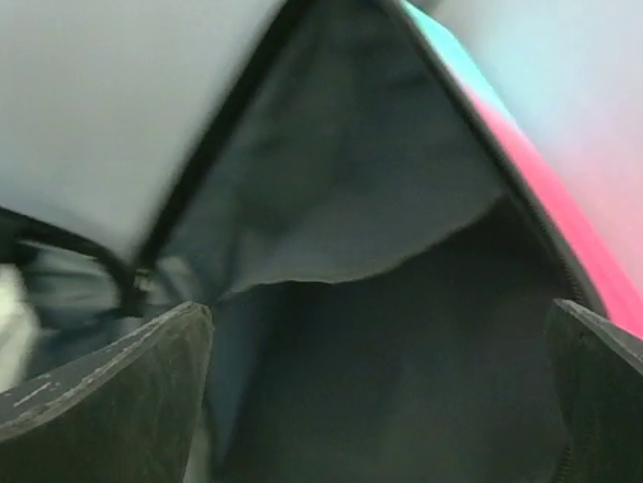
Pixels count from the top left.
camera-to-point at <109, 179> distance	64.2 cm
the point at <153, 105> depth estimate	58.3 cm
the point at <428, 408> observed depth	38.0 cm
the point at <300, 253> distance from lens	40.1 cm
